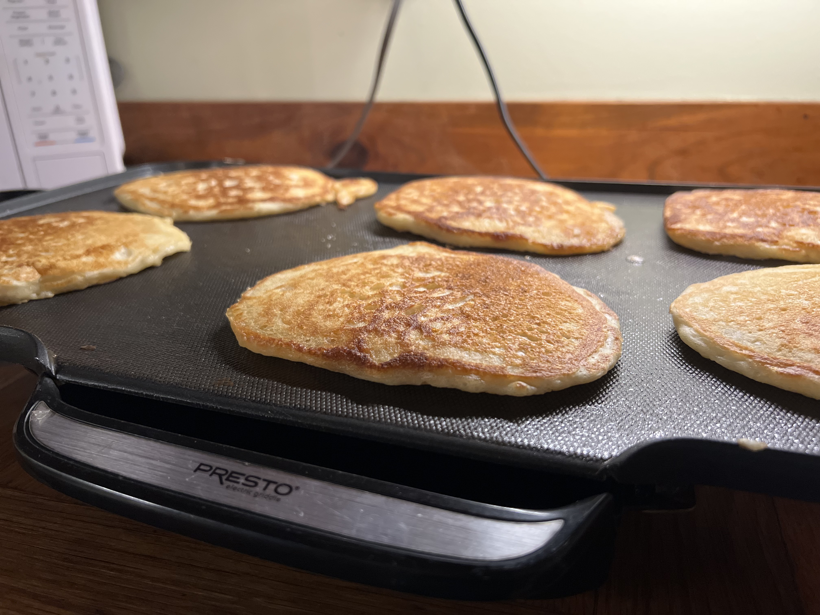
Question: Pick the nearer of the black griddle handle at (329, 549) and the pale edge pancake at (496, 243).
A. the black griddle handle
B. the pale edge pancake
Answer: A

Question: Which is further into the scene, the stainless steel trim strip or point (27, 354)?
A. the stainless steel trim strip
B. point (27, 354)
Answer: B

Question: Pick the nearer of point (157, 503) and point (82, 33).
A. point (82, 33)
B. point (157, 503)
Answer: B

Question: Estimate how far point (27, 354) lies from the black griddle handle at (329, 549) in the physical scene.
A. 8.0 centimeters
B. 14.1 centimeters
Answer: B

